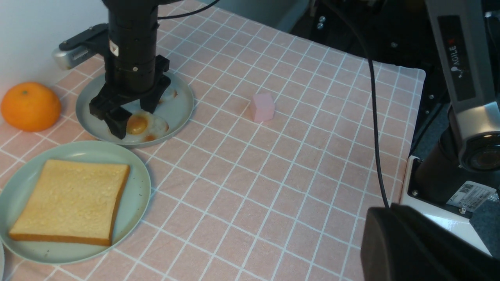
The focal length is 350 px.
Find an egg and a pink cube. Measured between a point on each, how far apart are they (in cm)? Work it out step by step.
Egg: at (146, 125), depth ≈ 59.4 cm
Pink cube: at (261, 100), depth ≈ 63.3 cm
Offset in the image plane ≈ 19.9 cm
Depth offset = 63.3 − 59.4 = 3.9 cm
Distance = √(offset in the image plane² + depth offset²) = √(19.9² + 3.9²) = 20.3 cm
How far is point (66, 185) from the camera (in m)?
0.49
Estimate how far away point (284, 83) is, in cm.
73.7
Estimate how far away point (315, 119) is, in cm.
67.6
